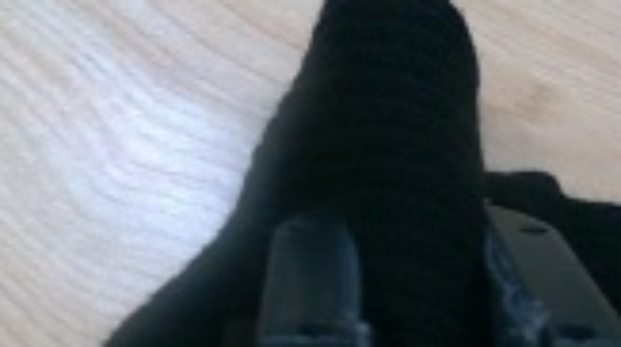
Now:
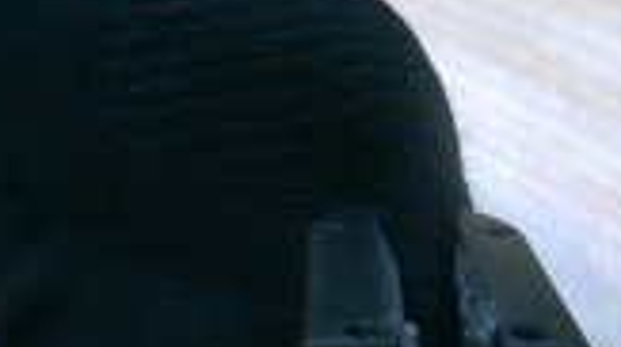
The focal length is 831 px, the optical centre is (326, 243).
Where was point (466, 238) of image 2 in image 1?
on the gripper
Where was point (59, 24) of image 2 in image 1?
out of view
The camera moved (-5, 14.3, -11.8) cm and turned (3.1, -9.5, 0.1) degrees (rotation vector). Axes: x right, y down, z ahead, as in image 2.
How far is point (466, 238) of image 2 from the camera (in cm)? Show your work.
In image 1: it moves with the camera, so can't triangulate
Depth by eye ≈ 9.7 cm
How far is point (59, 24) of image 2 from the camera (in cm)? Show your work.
In image 1: out of view, so can't triangulate
Depth by eye ≈ 14.5 cm
